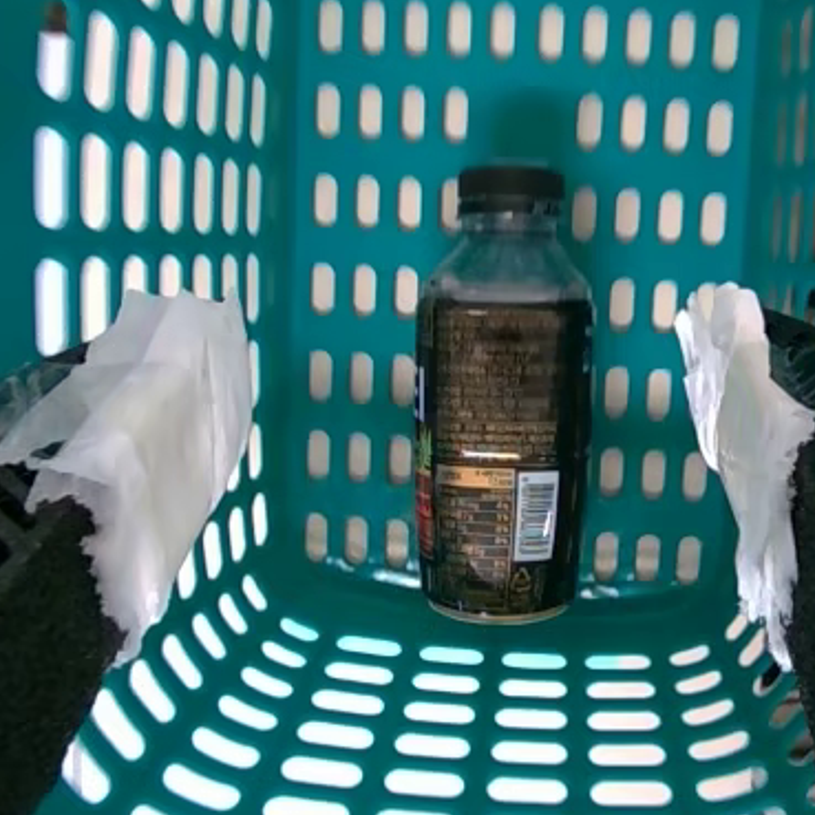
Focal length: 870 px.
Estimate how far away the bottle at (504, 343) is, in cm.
31.2
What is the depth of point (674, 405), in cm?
36.2
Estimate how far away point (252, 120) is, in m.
0.330
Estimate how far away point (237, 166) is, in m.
0.322
